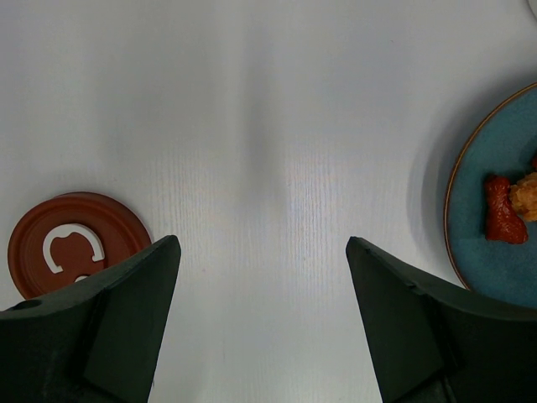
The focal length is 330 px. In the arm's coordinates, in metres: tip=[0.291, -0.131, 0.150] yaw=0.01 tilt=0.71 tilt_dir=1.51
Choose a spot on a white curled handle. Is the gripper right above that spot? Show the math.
White curled handle: pixel (62, 231)
Where the gripper would land: (257, 202)
Offset right in the picture ≈ -0.161 m
Offset up in the picture ≈ -0.023 m
Picture right, in the arm's axes = (cos(yaw), sin(yaw)) = (cos(0.01), sin(0.01)) = (1.000, 0.010)
Picture up, in the arm's axes = (-sin(yaw), cos(yaw)) = (-0.010, 1.000)
Move = offset right × picture right + offset up × picture up = -0.161 × (1.000, 0.010) + (-0.023) × (-0.010, 1.000) = (-0.161, -0.025) m
Target = tip + move = (0.291, -0.131) + (-0.161, -0.025) = (0.130, -0.156) m
Distance to move = √((-0.161)² + (-0.025)²) = 0.163 m
Lined up (within 0.02 m)? 0.163 ≥ 0.02, so no
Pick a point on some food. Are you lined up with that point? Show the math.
Food: pixel (506, 227)
Where the gripper would land: (257, 202)
Offset right in the picture ≈ 0.208 m
Offset up in the picture ≈ -0.016 m
Picture right, in the arm's axes = (cos(yaw), sin(yaw)) = (cos(0.01), sin(0.01)) = (1.000, 0.010)
Picture up, in the arm's axes = (-sin(yaw), cos(yaw)) = (-0.010, 1.000)
Move = offset right × picture right + offset up × picture up = 0.208 × (1.000, 0.010) + (-0.016) × (-0.010, 1.000) = (0.208, -0.014) m
Target = tip + move = (0.291, -0.131) + (0.208, -0.014) = (0.499, -0.145) m
Distance to move = √(0.208² + (-0.014)²) = 0.208 m
Lined up (within 0.02 m)? 0.208 ≥ 0.02, so no
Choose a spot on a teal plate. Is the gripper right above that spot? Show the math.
Teal plate: pixel (498, 270)
Where the gripper would land: (257, 202)
Offset right in the picture ≈ 0.218 m
Offset up in the picture ≈ -0.060 m
Picture right, in the arm's axes = (cos(yaw), sin(yaw)) = (cos(0.01), sin(0.01)) = (1.000, 0.010)
Picture up, in the arm's axes = (-sin(yaw), cos(yaw)) = (-0.010, 1.000)
Move = offset right × picture right + offset up × picture up = 0.218 × (1.000, 0.010) + (-0.060) × (-0.010, 1.000) = (0.219, -0.058) m
Target = tip + move = (0.291, -0.131) + (0.219, -0.058) = (0.510, -0.189) m
Distance to move = √(0.219² + (-0.058)²) = 0.227 m
Lined up (within 0.02 m)? 0.227 ≥ 0.02, so no
